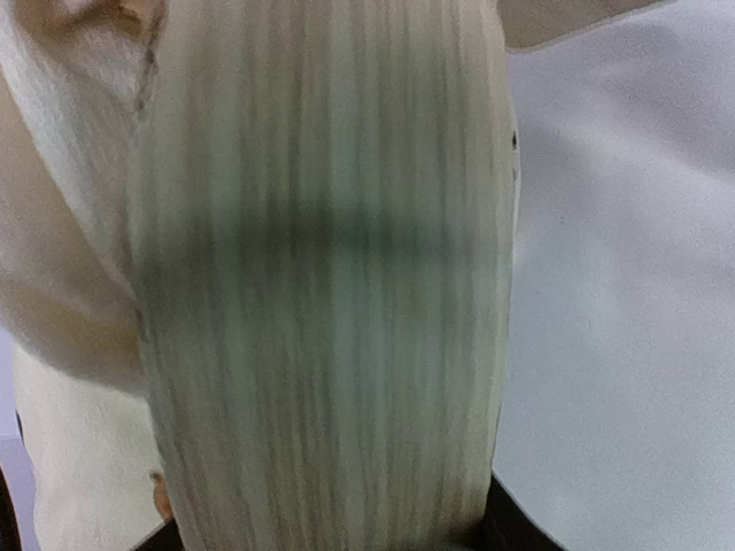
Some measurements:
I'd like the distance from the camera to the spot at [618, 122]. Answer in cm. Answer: The depth is 13.3 centimeters.
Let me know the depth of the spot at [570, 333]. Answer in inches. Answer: Its depth is about 6.4 inches.
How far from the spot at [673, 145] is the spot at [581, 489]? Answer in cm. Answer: Around 16.3 centimeters, point to point.
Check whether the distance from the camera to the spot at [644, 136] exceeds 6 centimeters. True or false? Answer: True
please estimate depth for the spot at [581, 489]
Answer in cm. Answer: Looks like 15.0 centimeters.
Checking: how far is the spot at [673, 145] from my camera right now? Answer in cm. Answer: 11.4 centimeters or so.
